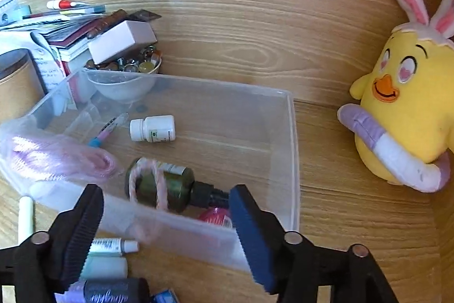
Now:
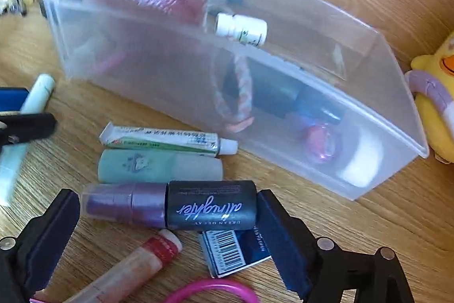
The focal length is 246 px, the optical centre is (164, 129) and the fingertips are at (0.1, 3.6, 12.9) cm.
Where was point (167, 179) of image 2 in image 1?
[86, 278]
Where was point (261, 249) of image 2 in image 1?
out of view
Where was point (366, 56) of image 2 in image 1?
[278, 121]
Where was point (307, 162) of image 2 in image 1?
[206, 246]
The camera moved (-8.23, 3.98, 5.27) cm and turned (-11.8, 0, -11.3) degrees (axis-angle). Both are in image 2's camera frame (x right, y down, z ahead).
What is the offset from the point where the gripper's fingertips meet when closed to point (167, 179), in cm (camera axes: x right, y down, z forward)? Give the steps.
Same point in image 1: (86, 278)
Lens distortion: too large to triangulate
Depth by eye ≈ 13.1 cm
Right of the camera = (x − centre x) × depth / focal length = (167 − 164) × 13.1 / 246 = 0.2 cm
Down from the camera = (y − centre y) × depth / focal length = (179 − 129) × 13.1 / 246 = 2.7 cm
Offset = (right, down, depth) − fingertips = (0.2, 2.7, 13.1) − (0.1, 3.6, 12.9) = (0.1, -0.9, 0.2) cm
Would the fingertips close on that exact spot? yes
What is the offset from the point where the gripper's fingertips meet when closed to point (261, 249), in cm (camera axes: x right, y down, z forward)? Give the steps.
Same point in image 1: out of view, so can't triangulate
Depth by eye ≈ 11.3 cm
Right of the camera ≈ 5.2 cm
Down from the camera ≈ 6.4 cm
Offset = (right, down, depth) − fingertips = (5.2, 6.4, 11.3) − (0.1, 3.6, 12.9) = (5.1, 2.8, -1.6) cm
Would the fingertips close on that exact spot? no
